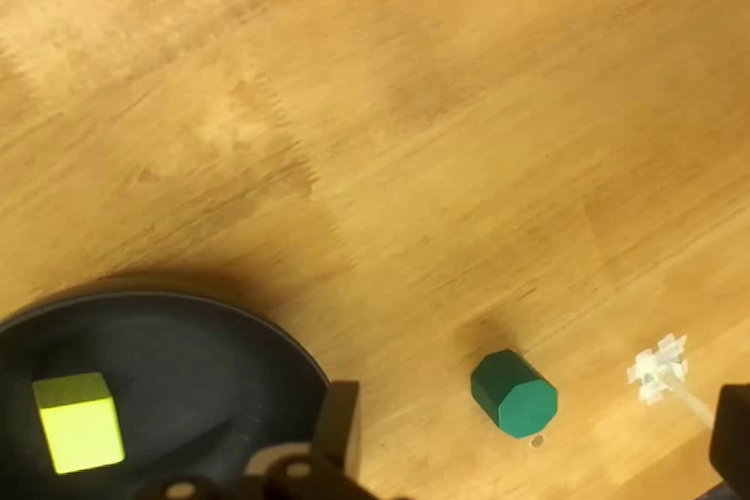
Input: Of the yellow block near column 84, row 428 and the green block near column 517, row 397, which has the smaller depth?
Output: The yellow block
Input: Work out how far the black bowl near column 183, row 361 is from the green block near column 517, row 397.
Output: Roughly 17.7cm
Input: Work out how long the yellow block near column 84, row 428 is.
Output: Roughly 4.3cm
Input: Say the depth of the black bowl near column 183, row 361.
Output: Roughly 32.4cm
